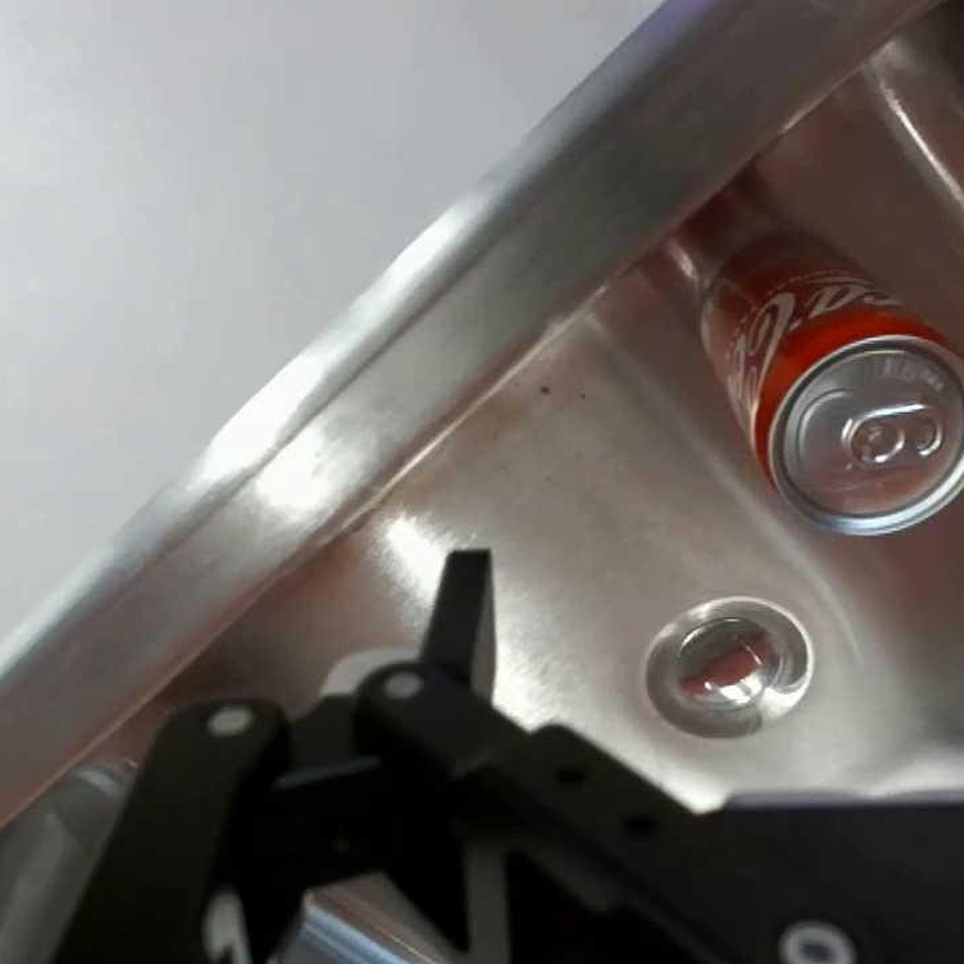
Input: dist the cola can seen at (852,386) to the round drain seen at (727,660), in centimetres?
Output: 18.7 centimetres
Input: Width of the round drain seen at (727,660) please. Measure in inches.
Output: 2.6 inches
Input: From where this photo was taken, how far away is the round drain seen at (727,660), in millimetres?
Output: 397 millimetres
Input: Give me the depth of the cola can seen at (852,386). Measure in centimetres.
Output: 23.6 centimetres
